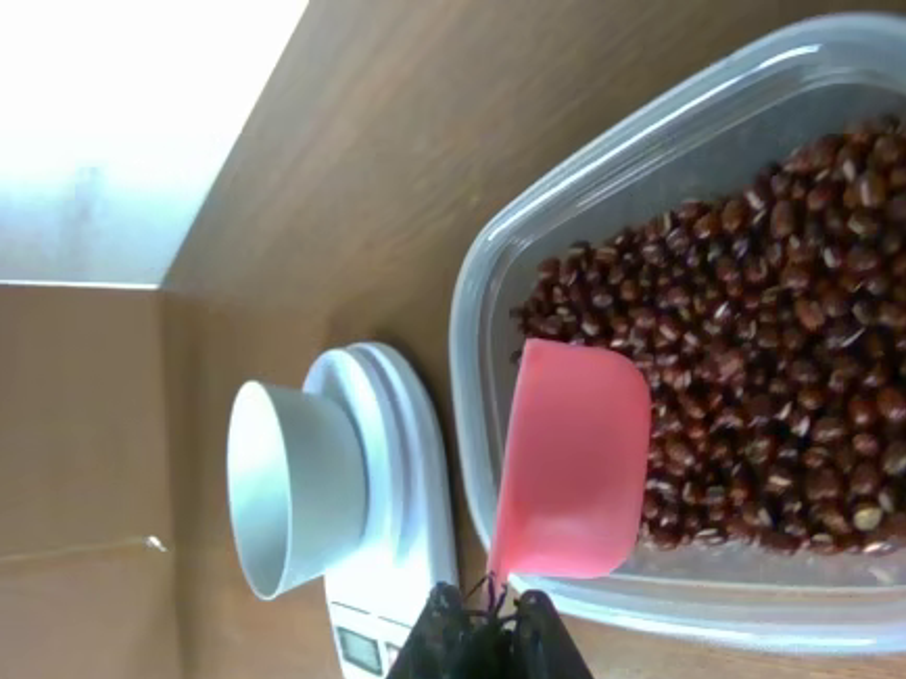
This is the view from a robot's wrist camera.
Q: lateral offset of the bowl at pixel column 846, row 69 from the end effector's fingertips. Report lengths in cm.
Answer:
That's 6.0 centimetres right.
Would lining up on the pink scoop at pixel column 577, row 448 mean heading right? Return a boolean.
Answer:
true
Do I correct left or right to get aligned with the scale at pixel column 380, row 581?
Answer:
Left, as far as I can tell.
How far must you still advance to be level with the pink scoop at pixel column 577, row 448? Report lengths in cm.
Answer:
That'd be 2.0 centimetres.
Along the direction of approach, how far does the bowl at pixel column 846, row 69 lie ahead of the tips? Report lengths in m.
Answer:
0.057 metres ahead.
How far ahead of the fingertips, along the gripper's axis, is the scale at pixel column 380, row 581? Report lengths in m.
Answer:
Approximately 0.228 metres.
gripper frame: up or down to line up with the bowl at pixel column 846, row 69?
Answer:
To aim directly at the bowl at pixel column 846, row 69, the end effector must shift, in its own frame, up.
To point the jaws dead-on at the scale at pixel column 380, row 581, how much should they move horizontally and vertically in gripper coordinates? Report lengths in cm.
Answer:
Move the gripper 7.1 centimetres left and 19.4 centimetres down.
